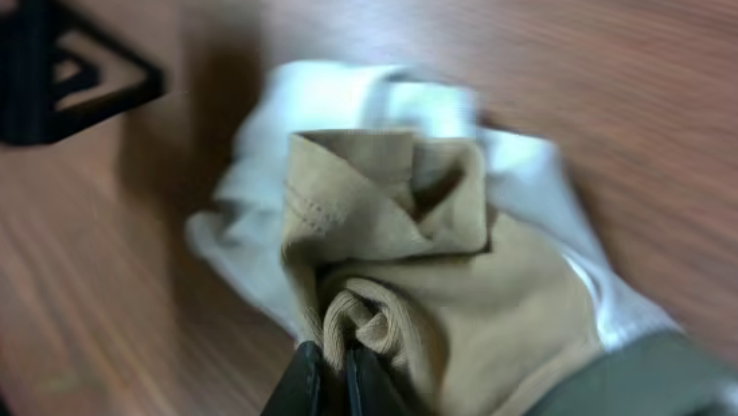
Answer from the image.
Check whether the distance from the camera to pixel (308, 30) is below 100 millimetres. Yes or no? no
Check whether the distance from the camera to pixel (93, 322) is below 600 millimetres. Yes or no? yes
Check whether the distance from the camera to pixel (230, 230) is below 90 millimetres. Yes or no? no
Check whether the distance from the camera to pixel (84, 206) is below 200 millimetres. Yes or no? no
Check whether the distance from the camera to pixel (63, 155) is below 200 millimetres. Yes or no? no
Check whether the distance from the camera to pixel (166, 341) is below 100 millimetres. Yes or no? no
